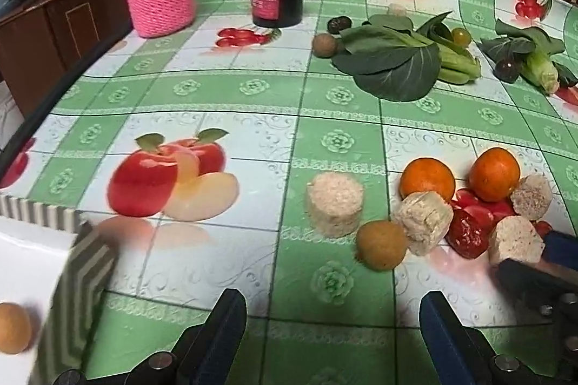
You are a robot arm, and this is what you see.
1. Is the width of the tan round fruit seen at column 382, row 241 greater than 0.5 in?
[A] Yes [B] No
A
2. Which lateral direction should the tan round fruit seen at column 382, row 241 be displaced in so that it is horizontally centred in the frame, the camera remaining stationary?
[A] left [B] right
A
